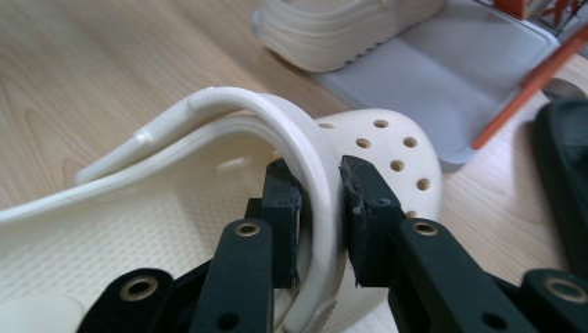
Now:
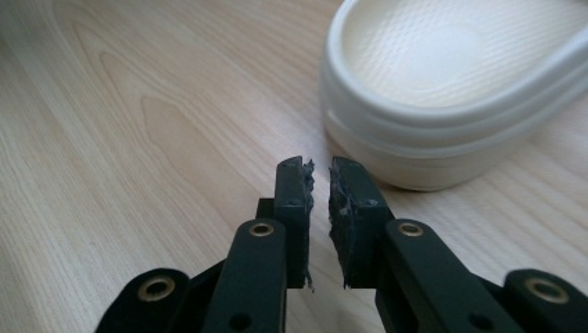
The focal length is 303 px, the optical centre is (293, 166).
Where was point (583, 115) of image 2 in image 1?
hidden
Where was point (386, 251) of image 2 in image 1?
on the gripper
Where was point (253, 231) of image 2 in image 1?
on the gripper
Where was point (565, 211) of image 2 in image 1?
hidden
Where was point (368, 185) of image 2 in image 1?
on the gripper
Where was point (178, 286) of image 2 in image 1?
on the gripper
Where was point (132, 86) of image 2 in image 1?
[56, 148]
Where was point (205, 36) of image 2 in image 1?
[131, 111]
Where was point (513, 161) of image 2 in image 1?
hidden
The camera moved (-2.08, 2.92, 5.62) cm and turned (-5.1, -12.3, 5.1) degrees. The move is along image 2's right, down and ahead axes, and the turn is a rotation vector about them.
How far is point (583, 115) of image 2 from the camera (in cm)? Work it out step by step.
Match in image 1: hidden, so can't triangulate
Depth by eye: about 13.6 cm
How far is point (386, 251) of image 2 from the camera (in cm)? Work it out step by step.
Match in image 1: it moves with the camera, so can't triangulate
Depth by eye: about 6.9 cm
